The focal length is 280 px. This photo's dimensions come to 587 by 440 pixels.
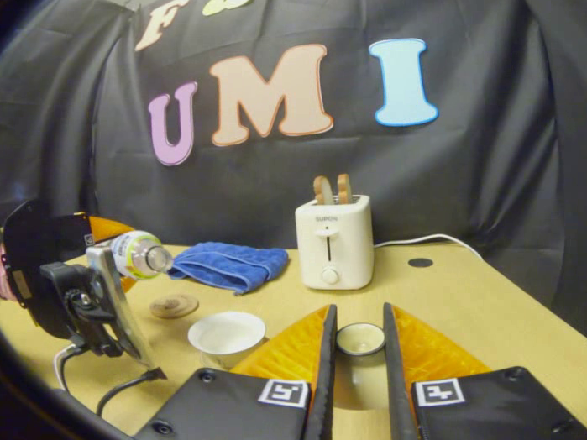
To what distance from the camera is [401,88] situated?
62.6cm

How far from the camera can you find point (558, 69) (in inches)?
12.22

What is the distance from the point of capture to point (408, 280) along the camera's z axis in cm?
48.7

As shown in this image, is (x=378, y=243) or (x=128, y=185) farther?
(x=128, y=185)

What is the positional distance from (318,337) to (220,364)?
0.698 feet

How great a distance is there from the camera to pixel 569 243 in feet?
1.32

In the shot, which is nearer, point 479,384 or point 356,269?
point 479,384

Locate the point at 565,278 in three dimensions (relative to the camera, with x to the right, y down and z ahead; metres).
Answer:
(0.664, 0.199, 0.412)

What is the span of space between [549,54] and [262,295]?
0.96 meters

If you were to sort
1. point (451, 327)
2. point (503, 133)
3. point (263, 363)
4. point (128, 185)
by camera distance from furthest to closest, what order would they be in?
point (128, 185) > point (503, 133) > point (451, 327) > point (263, 363)

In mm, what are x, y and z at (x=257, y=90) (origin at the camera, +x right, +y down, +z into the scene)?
(-136, -453, 768)

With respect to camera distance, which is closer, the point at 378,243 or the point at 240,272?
the point at 240,272

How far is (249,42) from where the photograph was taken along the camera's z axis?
74.9 centimetres

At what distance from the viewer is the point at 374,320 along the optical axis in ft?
1.22

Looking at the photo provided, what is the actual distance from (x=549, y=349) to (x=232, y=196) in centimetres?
88.5

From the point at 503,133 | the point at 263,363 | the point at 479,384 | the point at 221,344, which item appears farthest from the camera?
the point at 503,133

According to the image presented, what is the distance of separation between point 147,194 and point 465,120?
43.06 inches

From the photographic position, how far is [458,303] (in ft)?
1.17

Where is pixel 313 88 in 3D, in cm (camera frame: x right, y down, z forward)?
(4.1, -44.0, 72.4)

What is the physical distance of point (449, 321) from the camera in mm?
318

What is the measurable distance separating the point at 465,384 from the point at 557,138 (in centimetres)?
73.5

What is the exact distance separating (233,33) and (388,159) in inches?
30.37

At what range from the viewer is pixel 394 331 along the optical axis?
4.43 inches
